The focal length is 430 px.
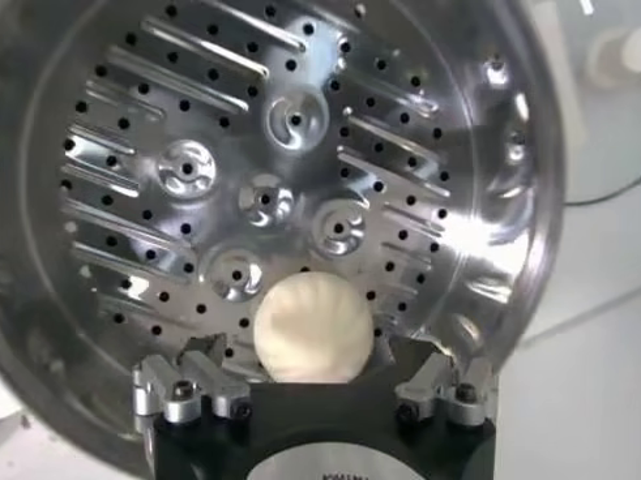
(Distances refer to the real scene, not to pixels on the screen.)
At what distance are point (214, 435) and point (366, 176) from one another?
189 mm

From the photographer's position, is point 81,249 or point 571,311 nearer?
point 81,249

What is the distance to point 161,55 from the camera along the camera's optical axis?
0.237 metres

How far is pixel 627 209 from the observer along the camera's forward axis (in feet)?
1.633

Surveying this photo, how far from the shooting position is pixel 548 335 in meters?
0.505

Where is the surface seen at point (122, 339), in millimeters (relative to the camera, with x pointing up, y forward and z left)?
(-64, 262, 127)

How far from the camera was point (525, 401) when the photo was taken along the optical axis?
20.26 inches

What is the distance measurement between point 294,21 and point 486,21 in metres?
0.105

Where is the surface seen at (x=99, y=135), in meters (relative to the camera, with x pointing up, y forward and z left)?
(0.061, 0.238, 0.128)

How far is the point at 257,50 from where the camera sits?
9.79 inches

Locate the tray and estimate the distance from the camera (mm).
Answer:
(259, 196), 264 mm

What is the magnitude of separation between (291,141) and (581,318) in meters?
0.428

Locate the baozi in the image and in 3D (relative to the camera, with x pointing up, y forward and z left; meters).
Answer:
(311, 326), at (-0.051, 0.251, 0.006)

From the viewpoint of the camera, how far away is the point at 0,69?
0.189m

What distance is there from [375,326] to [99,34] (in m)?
0.246

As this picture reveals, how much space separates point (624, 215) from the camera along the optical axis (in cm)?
49.8

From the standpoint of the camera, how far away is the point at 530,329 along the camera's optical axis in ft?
1.635

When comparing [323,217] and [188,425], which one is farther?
[323,217]

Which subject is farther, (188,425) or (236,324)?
(236,324)
